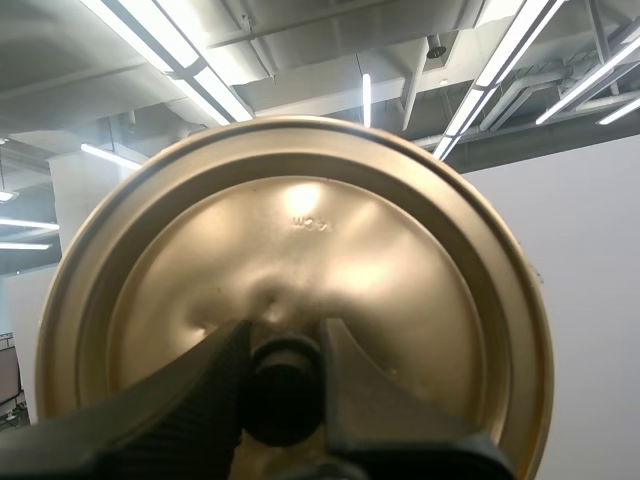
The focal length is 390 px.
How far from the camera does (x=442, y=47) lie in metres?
2.55

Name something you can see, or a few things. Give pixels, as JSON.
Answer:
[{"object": "lid", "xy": [300, 240]}]

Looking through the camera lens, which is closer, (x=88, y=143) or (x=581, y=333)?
(x=581, y=333)

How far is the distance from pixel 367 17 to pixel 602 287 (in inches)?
82.51

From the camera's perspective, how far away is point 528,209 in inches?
18.21

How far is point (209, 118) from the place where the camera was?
3379 mm

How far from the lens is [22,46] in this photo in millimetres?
2004

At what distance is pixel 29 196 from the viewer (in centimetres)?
401.2

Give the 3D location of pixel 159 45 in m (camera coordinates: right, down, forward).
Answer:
(-0.815, -0.942, 1.874)

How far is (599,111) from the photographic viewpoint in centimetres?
474.3

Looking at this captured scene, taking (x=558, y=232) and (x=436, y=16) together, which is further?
(x=436, y=16)

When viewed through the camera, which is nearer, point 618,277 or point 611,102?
point 618,277

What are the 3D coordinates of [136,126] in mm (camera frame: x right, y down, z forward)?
(-1643, -971, 3329)

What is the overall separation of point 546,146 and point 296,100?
3306mm

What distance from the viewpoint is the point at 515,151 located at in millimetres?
4987

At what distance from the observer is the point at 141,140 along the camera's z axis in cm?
359.2

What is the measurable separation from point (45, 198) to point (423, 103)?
14.427 feet

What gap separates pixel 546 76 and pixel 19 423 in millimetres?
4958
